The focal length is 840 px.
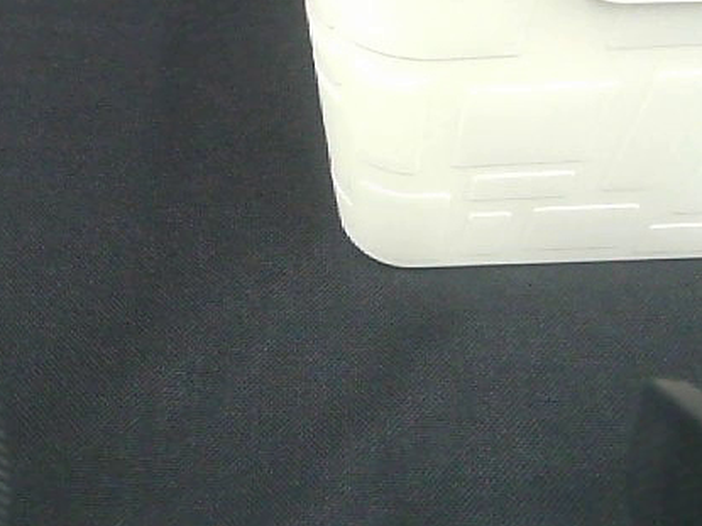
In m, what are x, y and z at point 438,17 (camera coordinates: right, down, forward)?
(0.023, -0.063, 0.218)

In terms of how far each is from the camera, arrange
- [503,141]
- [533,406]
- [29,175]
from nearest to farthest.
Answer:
1. [503,141]
2. [533,406]
3. [29,175]

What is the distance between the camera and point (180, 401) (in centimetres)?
33.0

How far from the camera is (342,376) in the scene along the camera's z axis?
335mm

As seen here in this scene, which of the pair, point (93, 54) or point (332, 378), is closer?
point (332, 378)

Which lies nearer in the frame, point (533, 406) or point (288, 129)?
point (533, 406)

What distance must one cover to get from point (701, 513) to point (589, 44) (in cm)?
16.0

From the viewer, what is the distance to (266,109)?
0.403 meters

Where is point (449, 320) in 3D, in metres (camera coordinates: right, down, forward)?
(0.040, 0.023, 0.346)

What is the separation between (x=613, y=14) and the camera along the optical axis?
21.9cm

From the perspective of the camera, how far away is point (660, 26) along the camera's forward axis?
224 mm

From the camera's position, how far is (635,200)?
309mm

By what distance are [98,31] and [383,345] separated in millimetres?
231

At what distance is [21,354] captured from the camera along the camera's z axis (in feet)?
1.117

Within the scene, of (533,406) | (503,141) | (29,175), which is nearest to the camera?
(503,141)

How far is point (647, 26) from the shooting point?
0.735 feet

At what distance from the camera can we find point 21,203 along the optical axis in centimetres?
37.8

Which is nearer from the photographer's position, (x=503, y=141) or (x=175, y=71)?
(x=503, y=141)

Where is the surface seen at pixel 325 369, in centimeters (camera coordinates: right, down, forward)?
(-1.0, 4.2, 33.6)

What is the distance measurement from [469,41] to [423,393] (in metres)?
0.151

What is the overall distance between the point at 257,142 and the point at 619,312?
17.5 cm

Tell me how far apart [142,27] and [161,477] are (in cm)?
23.7

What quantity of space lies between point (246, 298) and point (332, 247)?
4.3cm
